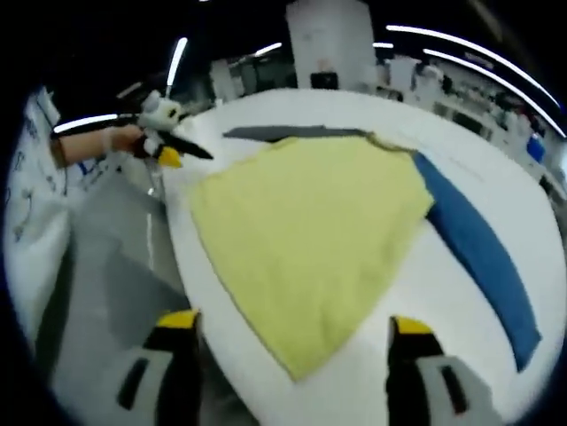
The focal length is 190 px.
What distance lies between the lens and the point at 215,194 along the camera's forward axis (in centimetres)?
30.4

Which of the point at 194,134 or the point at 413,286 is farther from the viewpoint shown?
the point at 194,134

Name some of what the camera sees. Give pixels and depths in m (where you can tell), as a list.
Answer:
- worktop (461, 324)
- blue sleeve (478, 257)
- yellow garment (310, 231): 0.219 m

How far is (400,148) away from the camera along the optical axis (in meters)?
0.329

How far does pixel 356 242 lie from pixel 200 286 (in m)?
0.184

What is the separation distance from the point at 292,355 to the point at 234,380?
6.0 centimetres

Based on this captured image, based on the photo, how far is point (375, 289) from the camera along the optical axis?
0.519 ft

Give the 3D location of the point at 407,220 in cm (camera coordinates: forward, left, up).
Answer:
(20.4, -14.9, 1.0)

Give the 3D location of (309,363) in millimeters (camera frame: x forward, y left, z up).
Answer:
(124, -15, -111)

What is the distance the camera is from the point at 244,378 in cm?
11.9

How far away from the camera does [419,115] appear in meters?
0.567

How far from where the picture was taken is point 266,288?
17.8 centimetres

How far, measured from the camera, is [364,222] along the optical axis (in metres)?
0.215

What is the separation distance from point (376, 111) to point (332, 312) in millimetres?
760

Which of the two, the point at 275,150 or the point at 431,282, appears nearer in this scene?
the point at 431,282

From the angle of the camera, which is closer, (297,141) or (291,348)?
(291,348)

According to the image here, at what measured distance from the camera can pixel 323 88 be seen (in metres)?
2.068

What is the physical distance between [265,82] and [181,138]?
5409 millimetres
